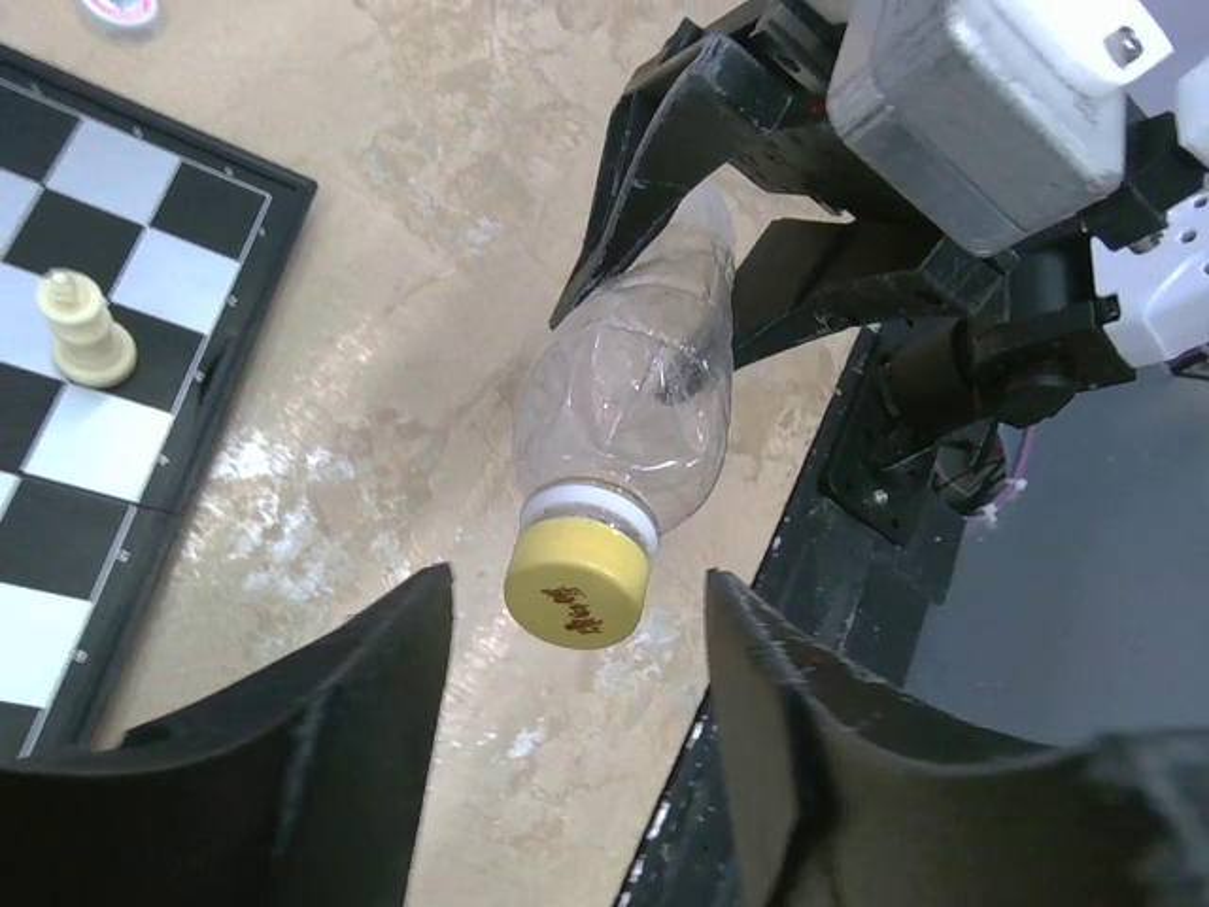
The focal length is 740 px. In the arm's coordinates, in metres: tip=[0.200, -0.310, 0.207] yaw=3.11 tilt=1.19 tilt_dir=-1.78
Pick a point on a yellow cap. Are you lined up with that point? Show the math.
Yellow cap: pixel (578, 582)
Going straight down, the gripper lands at: (575, 581)
Offset right in the picture ≈ 0.001 m
Offset up in the picture ≈ 0.000 m
Picture right, in the arm's axes = (cos(yaw), sin(yaw)) = (cos(3.11), sin(3.11)) = (-1.000, 0.032)
Picture up, in the arm's axes = (-sin(yaw), cos(yaw)) = (-0.032, -1.000)
Move = offset right * picture right + offset up * picture up = 0.001 * (-1.000, 0.032) + 0.000 * (-0.032, -1.000) = (-0.001, 0.000) m
Target = tip + move = (0.200, -0.310) + (-0.001, 0.000) = (0.199, -0.310) m
Distance to move = sqrt((-0.001)^2 + 0.000^2) = 0.001 m
Lined up (within 0.02 m)? 0.001 < 0.02, so yes
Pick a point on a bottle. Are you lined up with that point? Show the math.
Bottle: pixel (633, 397)
Going straight down, the gripper lands at: (575, 581)
Offset right in the picture ≈ 0.017 m
Offset up in the picture ≈ 0.045 m
Picture right, in the arm's axes = (cos(yaw), sin(yaw)) = (cos(3.11), sin(3.11)) = (-1.000, 0.032)
Picture up, in the arm's axes = (-sin(yaw), cos(yaw)) = (-0.032, -1.000)
Move = offset right * picture right + offset up * picture up = 0.017 * (-1.000, 0.032) + 0.045 * (-0.032, -1.000) = (-0.018, -0.044) m
Target = tip + move = (0.200, -0.310) + (-0.018, -0.044) = (0.182, -0.354) m
Distance to move = sqrt((-0.018)^2 + (-0.044)^2) = 0.048 m
Lined up (within 0.02 m)? 0.048 >= 0.02, so no
